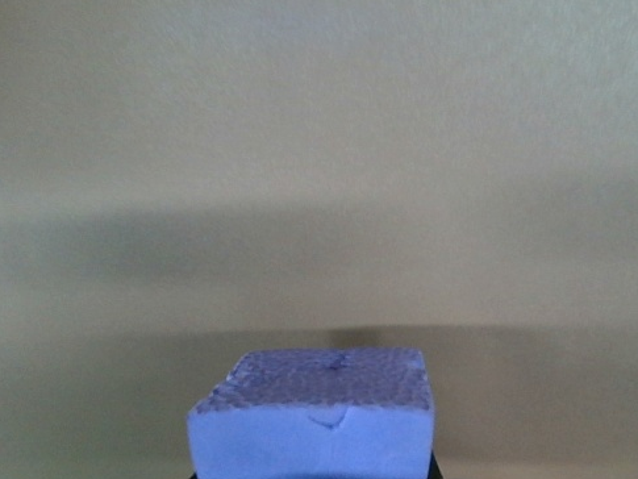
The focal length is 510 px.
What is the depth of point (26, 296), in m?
0.23
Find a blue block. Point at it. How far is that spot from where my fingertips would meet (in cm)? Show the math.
Where the fingertips would meet: at (324, 450), depth ≈ 16.4 cm
Blue block: at (309, 441), depth ≈ 11.1 cm
Forward = object depth - fingertip depth = 11.1 - 16.4 = -5.3 cm
Right of the fingertips ≈ 0.0 cm
Down from the fingertips ≈ -2.1 cm
Distance = √(forward² + right² + down²) = √((-5.3)² + 0.0² + (-2.1)²) = 5.7 cm
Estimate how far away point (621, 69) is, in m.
0.18
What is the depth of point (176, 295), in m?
0.22
